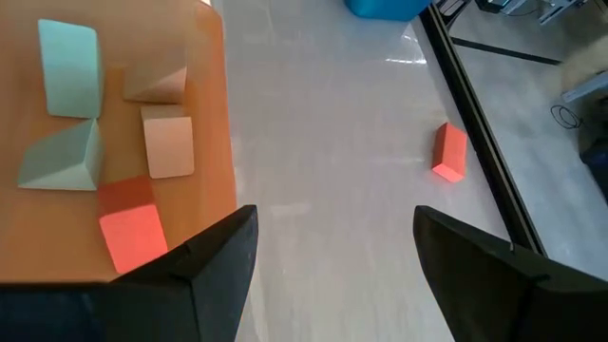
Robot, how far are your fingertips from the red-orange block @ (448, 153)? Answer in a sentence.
The Euclidean distance from the gripper fingertips to the red-orange block @ (448, 153) is 25.9 centimetres.
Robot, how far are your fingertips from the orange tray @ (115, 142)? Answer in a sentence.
The Euclidean distance from the gripper fingertips to the orange tray @ (115, 142) is 17.8 centimetres.
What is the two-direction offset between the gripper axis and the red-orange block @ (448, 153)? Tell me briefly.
Move the gripper 14.2 centimetres right and 3.9 centimetres down.
